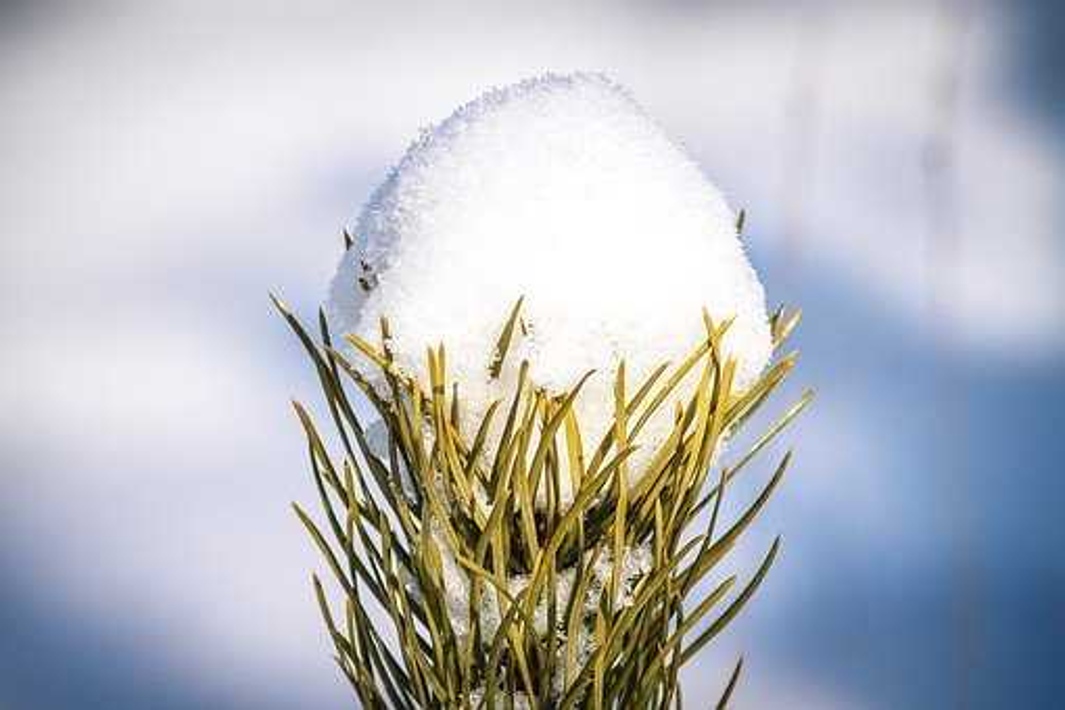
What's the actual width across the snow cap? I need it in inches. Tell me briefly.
About 2.9 inches, judging by the image.
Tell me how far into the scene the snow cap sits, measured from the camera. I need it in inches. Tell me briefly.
Maybe 11.7 inches.
